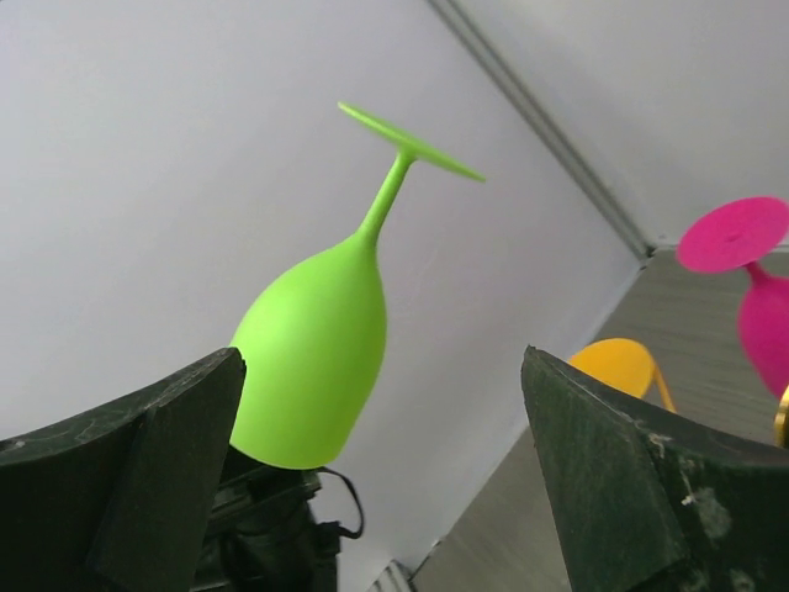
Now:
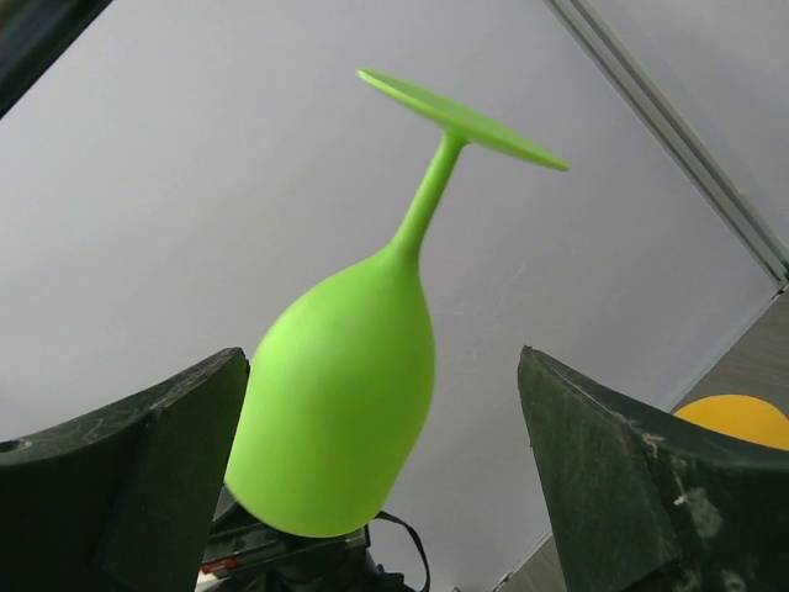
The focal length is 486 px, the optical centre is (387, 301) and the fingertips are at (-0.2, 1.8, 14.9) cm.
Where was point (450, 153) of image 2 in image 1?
[402, 167]
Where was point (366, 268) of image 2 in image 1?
[335, 254]
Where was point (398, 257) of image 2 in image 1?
[362, 245]
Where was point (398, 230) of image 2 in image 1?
[362, 223]
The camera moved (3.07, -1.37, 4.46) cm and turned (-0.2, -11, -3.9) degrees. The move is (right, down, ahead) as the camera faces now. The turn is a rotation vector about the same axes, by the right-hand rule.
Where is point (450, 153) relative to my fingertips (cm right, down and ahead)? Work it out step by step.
In image 1: (402, 167)
Lens distortion: small
With the camera's turn undone = (402, 167) rotated by (0.2, 11, 3.9) degrees = (507, 166)
Parallax in x = 507 - 450 = 57 px
Pixels from centre = 507 - 387 = 120 px
Depth = (focal length × move right - pixels from centre × move ahead) / parallax = (486 × 3.07 - 120 × 4.46) / 57 = (1492.02 - 535.2) / 57 = 956.82 / 57 = 16.8 cm
Right of the camera = (x - centre x) × depth / focal length = (450 - 387) × 16.8 / 486 = 2.2 cm
Down from the camera = (y - centre y) × depth / focal length = (153 - 301) × 16.8 / 486 = -5.1 cm
From the fingertips = (right, down, depth) - fingertips = (2.2, -5.1, 16.8) - (-0.2, 1.8, 14.9) = (2.4, -6.9, 1.9) cm
Would the fingertips close on that exact spot? no
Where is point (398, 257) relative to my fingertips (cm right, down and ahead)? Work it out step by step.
In image 1: (362, 245)
Lens distortion: small
With the camera's turn undone = (362, 245) rotated by (0.2, 11, 3.9) degrees = (460, 244)
Parallax in x = 460 - 398 = 62 px
Pixels from centre = 460 - 387 = 73 px
Depth = (focal length × move right - pixels from centre × move ahead) / parallax = (486 × 3.07 - 73 × 4.46) / 62 = (1492.02 - 325.58) / 62 = 1166.44 / 62 = 18.8 cm
Right of the camera = (x - centre x) × depth / focal length = (398 - 387) × 18.8 / 486 = 0.4 cm
Down from the camera = (y - centre y) × depth / focal length = (257 - 301) × 18.8 / 486 = -1.7 cm
From the fingertips = (right, down, depth) - fingertips = (0.4, -1.7, 18.8) - (-0.2, 1.8, 14.9) = (0.6, -3.5, 3.9) cm
Would the fingertips close on that exact spot? no
